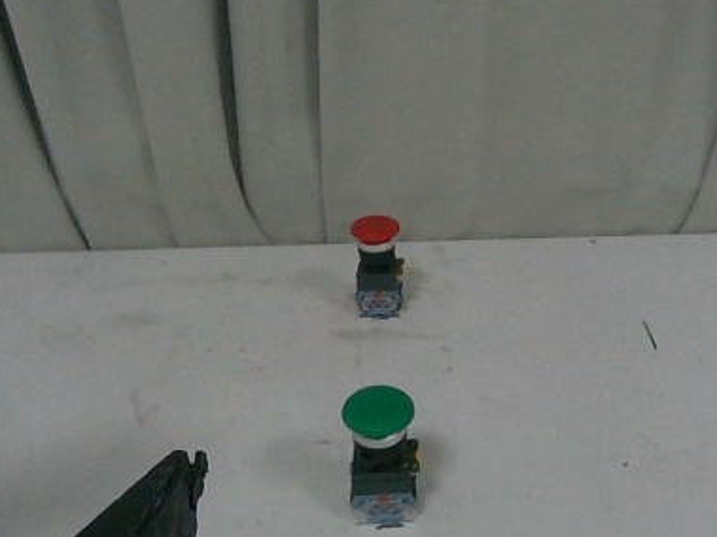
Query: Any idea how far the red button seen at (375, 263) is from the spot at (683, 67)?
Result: ~29.7 centimeters
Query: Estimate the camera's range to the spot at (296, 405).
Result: ~51.8 centimeters
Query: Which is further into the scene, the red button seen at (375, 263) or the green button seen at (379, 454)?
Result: The red button
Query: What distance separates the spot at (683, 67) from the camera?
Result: ~59.5 centimeters
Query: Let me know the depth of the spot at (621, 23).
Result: ~57.2 centimeters
